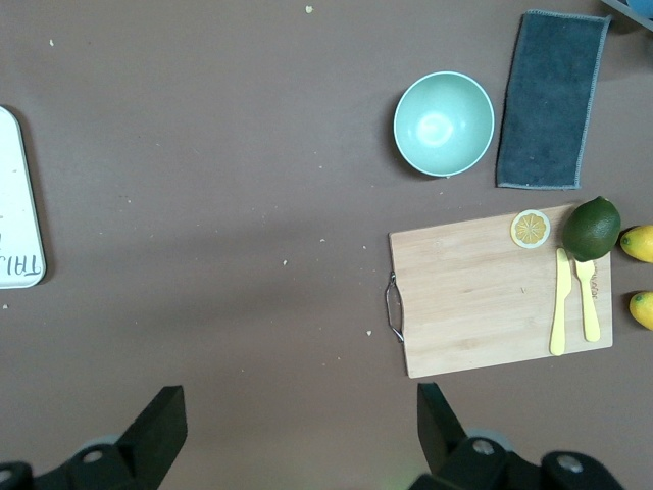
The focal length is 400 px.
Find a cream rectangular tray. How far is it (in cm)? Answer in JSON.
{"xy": [15, 204], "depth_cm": 57.7}
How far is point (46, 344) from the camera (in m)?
0.62
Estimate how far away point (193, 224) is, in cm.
58.6
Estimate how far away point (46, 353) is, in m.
0.62
